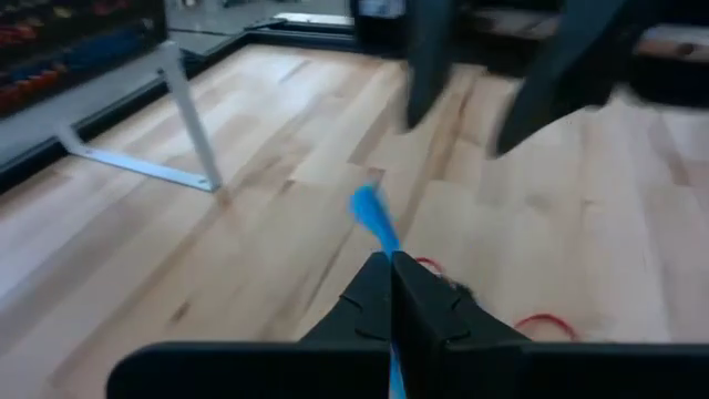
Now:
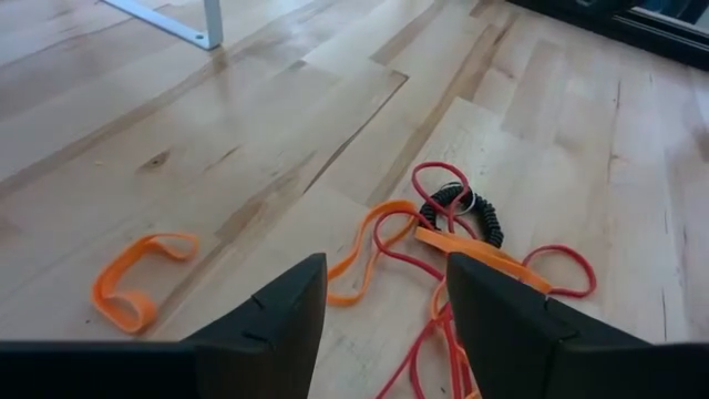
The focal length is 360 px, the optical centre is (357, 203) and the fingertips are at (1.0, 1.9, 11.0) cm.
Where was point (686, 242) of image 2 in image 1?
[667, 278]
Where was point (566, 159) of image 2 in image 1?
[538, 216]
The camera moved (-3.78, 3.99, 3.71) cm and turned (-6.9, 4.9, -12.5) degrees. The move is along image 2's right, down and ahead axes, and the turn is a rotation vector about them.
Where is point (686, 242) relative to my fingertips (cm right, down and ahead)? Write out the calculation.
Match in image 1: (667, 278)
Lens distortion: small
With the camera's turn undone = (667, 278) rotated by (6.9, -4.9, 12.5) degrees = (594, 287)
Shift in x = 594 - 686 = -92 px
Pixels from centre = 594 - 357 = 237 px
Depth = (focal length * move right - pixels from centre * move ahead) / shift = (360 * (-3.78) - 237 * 3.71) / (-92) = (-1360.8 - 879.27) / (-92) = -2240.07 / (-92) = 24.3 cm
Right of the camera ≈ 22.5 cm
Down from the camera ≈ 2.7 cm
From the fingertips = (right, down, depth) - fingertips = (22.5, 2.7, 24.3) - (1.0, 1.9, 11.0) = (21.5, 0.8, 13.3) cm
Would closing now pinch that exact spot? no
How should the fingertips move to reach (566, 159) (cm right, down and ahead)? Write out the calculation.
Match in image 1: (538, 216)
Lens distortion: small
With the camera's turn undone = (538, 216) rotated by (6.9, -4.9, 12.5) degrees = (498, 207)
Shift in x = 498 - 566 = -68 px
Pixels from centre = 498 - 357 = 141 px
Depth = (focal length * move right - pixels from centre * move ahead) / shift = (360 * (-3.78) - 141 * 3.71) / (-68) = (-1360.8 - 523.11) / (-68) = -1883.91 / (-68) = 27.7 cm
Right of the camera ≈ 16.3 cm
Down from the camera ≈ -3.4 cm
From the fingertips = (right, down, depth) - fingertips = (16.3, -3.4, 27.7) - (1.0, 1.9, 11.0) = (15.3, -5.3, 16.7) cm
Would closing now pinch that exact spot? no
